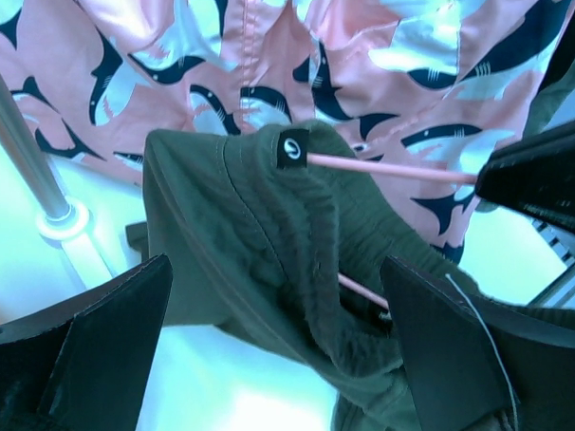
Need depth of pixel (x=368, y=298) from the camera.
22.3 cm.

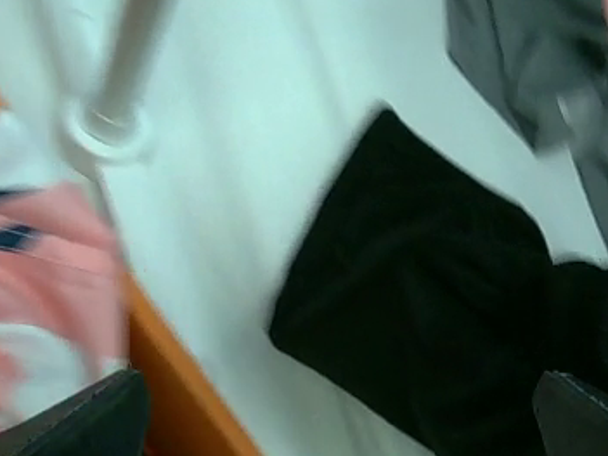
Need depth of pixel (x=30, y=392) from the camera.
22.9 cm.

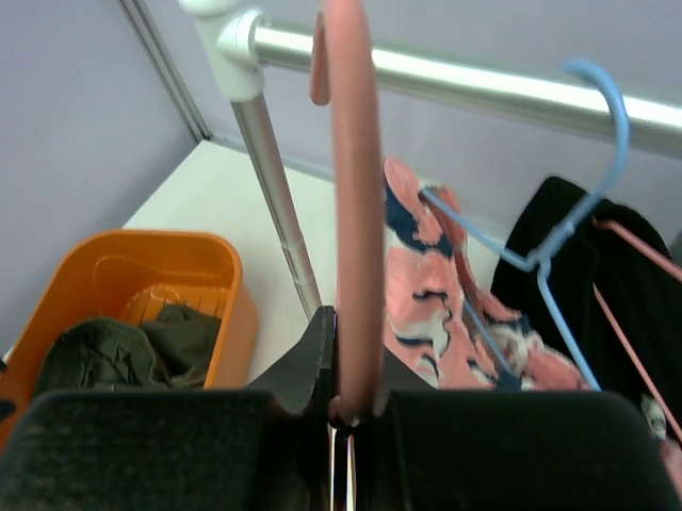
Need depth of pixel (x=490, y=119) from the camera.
56.6 cm.

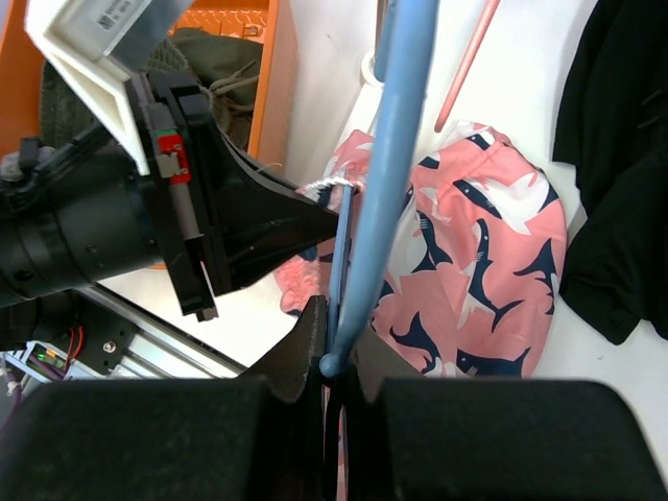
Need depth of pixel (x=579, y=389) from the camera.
3.4 cm.

